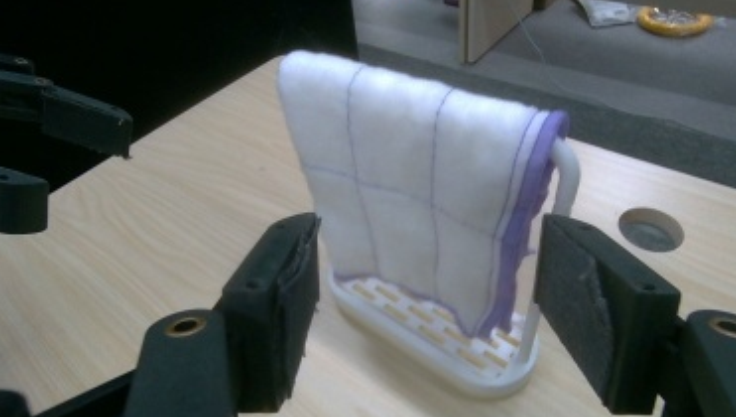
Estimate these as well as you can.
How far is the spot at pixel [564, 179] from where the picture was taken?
16.1 centimetres

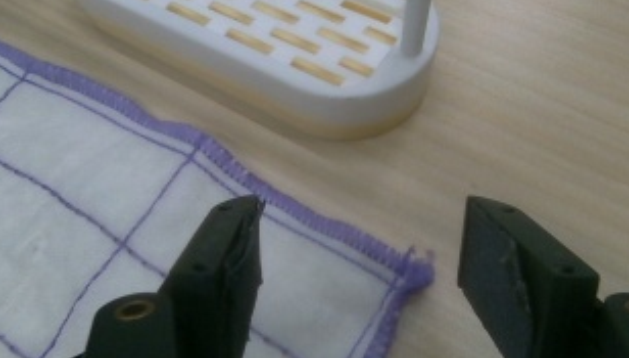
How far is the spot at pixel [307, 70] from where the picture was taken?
16.8 centimetres

